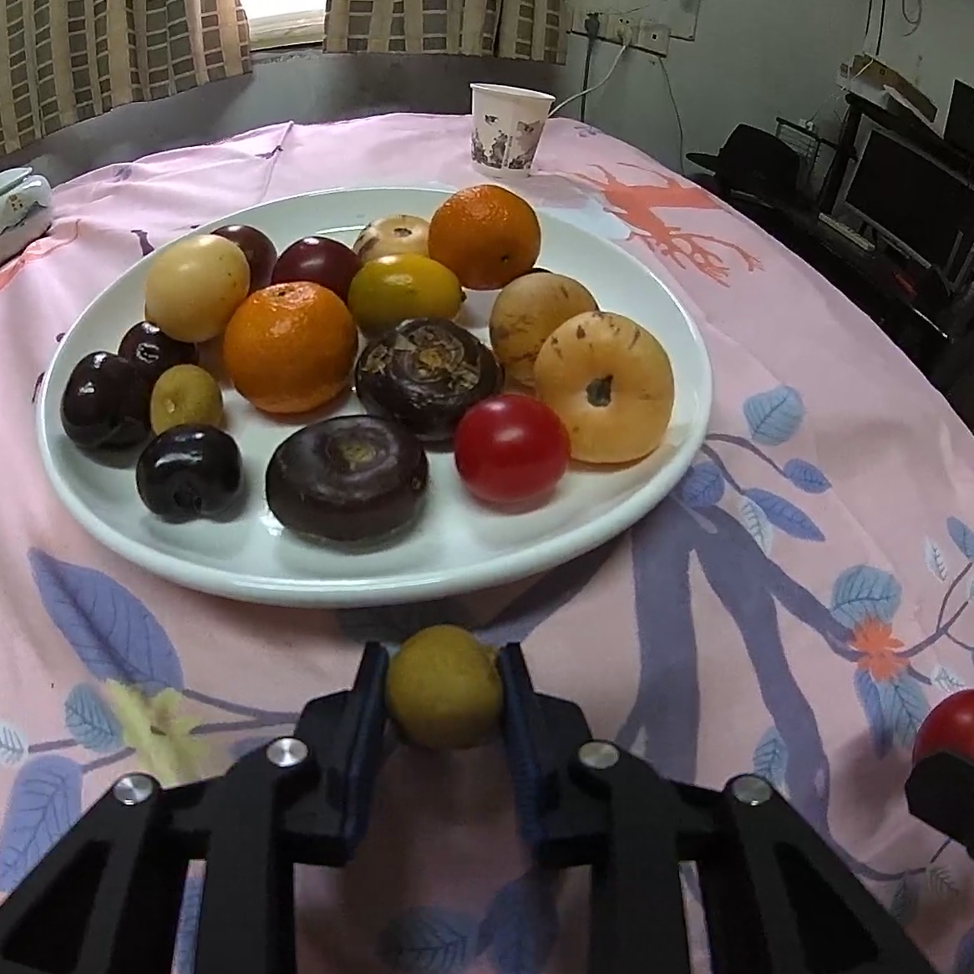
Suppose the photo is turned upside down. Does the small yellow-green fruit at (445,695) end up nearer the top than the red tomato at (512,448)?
yes
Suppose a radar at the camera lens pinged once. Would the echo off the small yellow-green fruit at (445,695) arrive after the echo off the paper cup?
no
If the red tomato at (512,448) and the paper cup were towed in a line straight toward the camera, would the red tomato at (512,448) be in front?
yes
